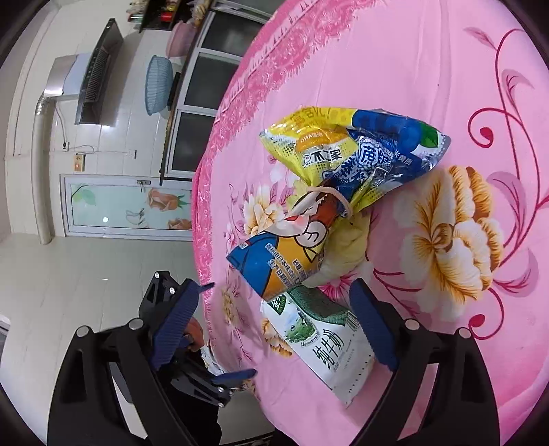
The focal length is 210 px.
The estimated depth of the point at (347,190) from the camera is 13 centimetres.
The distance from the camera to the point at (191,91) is 117 centimetres.
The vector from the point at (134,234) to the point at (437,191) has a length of 246 centimetres.
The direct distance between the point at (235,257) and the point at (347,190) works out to 8 centimetres.
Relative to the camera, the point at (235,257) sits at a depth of 12 centimetres.
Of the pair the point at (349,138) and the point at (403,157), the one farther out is the point at (349,138).
